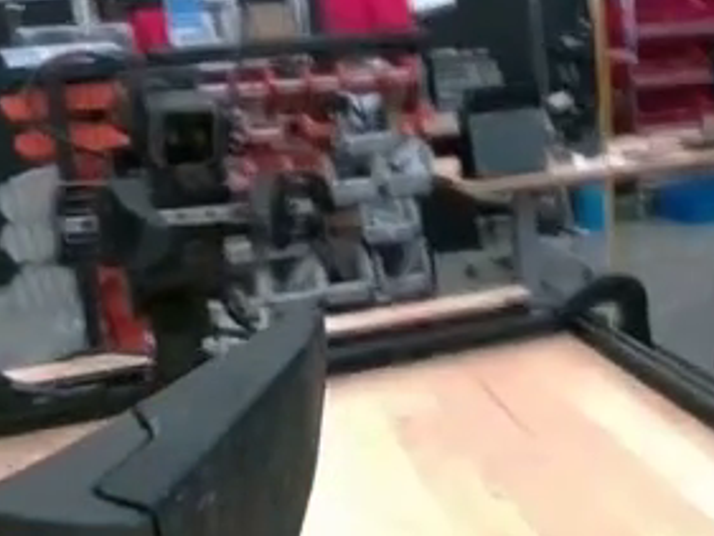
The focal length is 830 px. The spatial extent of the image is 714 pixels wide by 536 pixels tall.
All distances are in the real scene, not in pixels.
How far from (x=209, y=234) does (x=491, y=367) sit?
0.30m

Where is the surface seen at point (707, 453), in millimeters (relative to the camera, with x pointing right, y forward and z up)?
(239, 546, -126)

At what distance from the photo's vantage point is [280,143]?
93.92 inches

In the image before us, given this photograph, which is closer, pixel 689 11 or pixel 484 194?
pixel 484 194

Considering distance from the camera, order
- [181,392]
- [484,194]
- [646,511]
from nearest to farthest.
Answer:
[181,392] < [646,511] < [484,194]

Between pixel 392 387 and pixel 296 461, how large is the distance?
64.9 cm

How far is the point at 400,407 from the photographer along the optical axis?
0.69 meters

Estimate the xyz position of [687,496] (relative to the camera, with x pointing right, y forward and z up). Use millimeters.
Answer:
(205, 500, -141)

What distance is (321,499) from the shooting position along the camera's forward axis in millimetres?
562

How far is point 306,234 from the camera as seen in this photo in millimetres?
624

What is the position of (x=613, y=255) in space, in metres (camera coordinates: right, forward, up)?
(1.328, 4.130, 0.064)

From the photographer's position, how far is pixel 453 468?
578 millimetres

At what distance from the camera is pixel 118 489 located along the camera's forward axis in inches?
2.51

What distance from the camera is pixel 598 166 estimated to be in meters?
2.39

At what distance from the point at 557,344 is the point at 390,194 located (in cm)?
157.0

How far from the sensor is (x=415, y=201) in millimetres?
2405

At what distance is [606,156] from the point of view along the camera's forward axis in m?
2.50

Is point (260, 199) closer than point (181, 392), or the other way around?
point (181, 392)

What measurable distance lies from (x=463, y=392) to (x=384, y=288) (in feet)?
5.69

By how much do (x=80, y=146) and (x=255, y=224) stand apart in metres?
2.18

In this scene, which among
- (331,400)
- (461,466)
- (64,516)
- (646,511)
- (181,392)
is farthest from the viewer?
(331,400)

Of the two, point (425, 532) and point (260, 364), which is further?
point (425, 532)

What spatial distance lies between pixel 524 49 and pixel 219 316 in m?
3.66
